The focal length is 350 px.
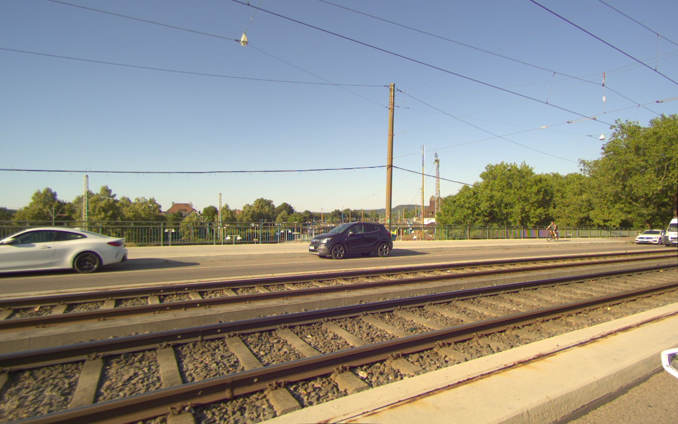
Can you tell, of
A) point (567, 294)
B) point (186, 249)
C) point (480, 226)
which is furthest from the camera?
point (480, 226)

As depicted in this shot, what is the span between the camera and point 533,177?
74.8 meters

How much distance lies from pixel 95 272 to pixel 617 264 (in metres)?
16.1

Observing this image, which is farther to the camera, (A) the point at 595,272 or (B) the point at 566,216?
(B) the point at 566,216

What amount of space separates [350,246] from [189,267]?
22.9 ft

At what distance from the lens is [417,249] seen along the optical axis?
20212mm

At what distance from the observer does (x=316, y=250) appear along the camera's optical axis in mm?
15573

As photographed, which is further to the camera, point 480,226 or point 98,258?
point 480,226

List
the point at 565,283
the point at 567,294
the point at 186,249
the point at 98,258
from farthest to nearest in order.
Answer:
the point at 186,249 > the point at 98,258 > the point at 565,283 > the point at 567,294

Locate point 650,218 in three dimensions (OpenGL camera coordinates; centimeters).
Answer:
(4504, -53, -5060)

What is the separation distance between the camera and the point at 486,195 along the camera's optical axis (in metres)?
37.1

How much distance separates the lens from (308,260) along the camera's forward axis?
13583 mm

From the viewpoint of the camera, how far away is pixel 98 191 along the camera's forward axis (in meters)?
70.3

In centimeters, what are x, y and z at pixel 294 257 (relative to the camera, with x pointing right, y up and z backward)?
(-204, -178, -1500)

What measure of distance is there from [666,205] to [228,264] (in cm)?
7223

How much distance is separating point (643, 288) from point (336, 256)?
10.6 metres

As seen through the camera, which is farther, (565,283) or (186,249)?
(186,249)

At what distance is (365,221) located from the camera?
55.2 feet

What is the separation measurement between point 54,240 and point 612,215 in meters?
57.2

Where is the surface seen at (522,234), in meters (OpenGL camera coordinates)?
(17.62, -1.86, -33.95)

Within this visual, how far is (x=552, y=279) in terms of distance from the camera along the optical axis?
8007 mm

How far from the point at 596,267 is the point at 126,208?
8975 cm

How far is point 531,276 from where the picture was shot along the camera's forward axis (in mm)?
8673
